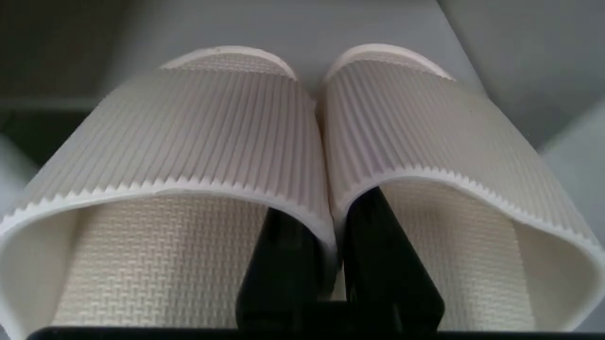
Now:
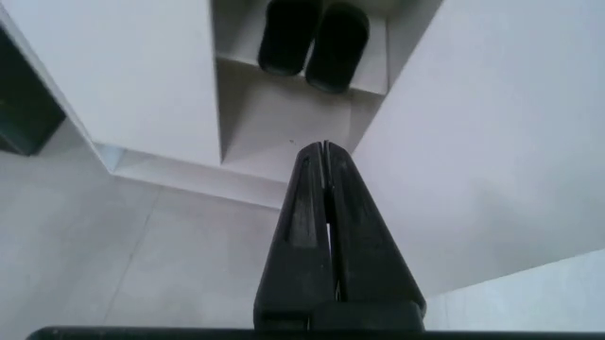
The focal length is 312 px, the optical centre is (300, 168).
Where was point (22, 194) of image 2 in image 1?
out of view
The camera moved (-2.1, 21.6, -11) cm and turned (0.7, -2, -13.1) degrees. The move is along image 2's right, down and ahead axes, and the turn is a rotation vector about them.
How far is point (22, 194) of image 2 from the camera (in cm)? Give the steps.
Same point in image 1: out of view, so can't triangulate
Estimated depth ≈ 73.6 cm
